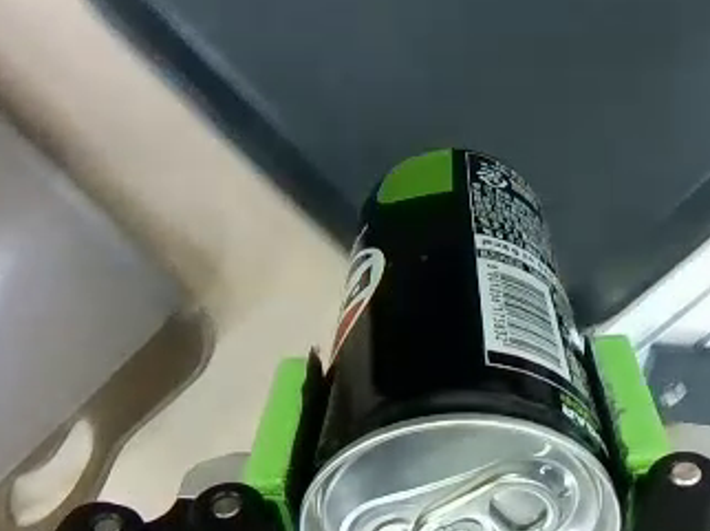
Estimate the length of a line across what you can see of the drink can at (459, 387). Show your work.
True size: about 4.7 cm
Edge pixels: (327, 387), (603, 387)
Size in the image = 603 - 327 = 276 px
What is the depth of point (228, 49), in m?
0.278
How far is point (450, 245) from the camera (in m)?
0.153
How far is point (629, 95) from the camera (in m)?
0.282
